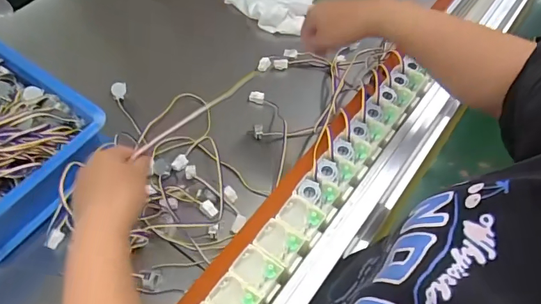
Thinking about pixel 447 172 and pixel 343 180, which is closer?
pixel 343 180

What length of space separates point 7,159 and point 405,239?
46.8cm

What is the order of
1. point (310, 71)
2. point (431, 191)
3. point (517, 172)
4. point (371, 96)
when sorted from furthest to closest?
point (431, 191) → point (310, 71) → point (371, 96) → point (517, 172)

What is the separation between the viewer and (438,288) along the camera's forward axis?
24.6 cm

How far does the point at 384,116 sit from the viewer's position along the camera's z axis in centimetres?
52.6

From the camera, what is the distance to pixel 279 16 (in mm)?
812

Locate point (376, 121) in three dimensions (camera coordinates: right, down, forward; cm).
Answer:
(13.1, -3.8, 52.1)

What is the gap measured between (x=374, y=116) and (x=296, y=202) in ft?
0.525

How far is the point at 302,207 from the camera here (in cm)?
46.1

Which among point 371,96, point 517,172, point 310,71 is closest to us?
point 517,172

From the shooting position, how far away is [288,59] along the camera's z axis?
0.769 m

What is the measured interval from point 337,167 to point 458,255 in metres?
0.223

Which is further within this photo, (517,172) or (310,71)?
(310,71)

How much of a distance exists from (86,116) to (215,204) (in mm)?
221

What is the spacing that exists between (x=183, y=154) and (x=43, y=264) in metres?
0.263

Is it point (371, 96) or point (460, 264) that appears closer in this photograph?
point (460, 264)

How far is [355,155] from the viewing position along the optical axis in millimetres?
499

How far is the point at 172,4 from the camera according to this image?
165.0 centimetres

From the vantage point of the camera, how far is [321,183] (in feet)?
1.548

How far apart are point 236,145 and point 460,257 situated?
49.8 cm

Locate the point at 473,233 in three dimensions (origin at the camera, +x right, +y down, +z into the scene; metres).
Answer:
(0.134, 0.054, 0.278)

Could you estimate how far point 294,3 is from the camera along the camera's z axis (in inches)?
32.32

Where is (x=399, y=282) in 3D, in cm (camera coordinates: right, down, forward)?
(8.5, 8.6, 27.6)
